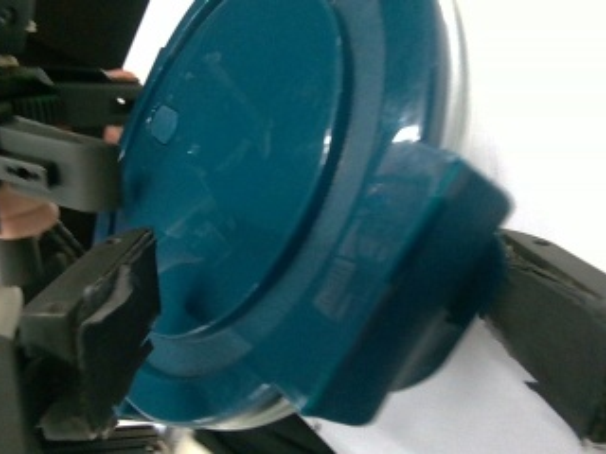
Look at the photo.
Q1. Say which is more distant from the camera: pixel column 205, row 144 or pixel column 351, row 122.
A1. pixel column 205, row 144

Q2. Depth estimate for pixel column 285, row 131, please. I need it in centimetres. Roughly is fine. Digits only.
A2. 9

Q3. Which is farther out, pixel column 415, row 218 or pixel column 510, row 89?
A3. pixel column 510, row 89

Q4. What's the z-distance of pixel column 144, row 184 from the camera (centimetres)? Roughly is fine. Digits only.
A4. 16

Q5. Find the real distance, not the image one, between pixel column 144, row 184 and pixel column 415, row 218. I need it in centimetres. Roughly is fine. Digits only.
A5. 12

